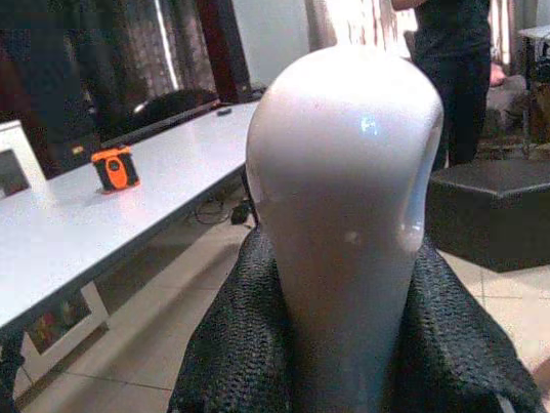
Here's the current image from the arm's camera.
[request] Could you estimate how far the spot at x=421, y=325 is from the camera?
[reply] 6.3 centimeters
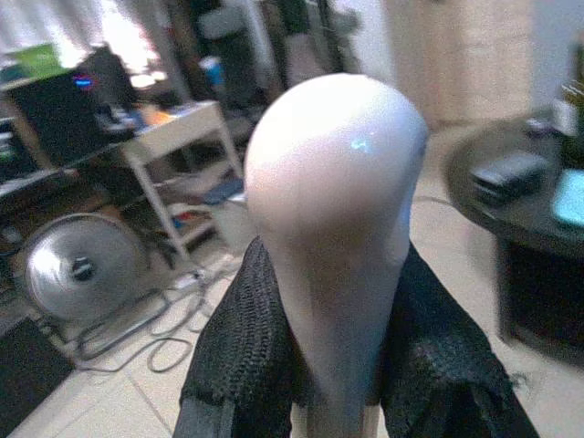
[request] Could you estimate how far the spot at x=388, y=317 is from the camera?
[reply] 6.2 centimeters
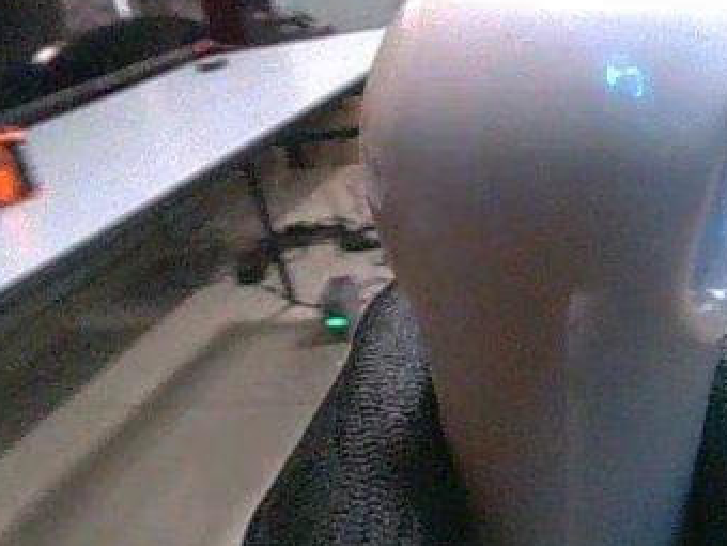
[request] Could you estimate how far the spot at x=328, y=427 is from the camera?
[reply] 6.9 centimeters
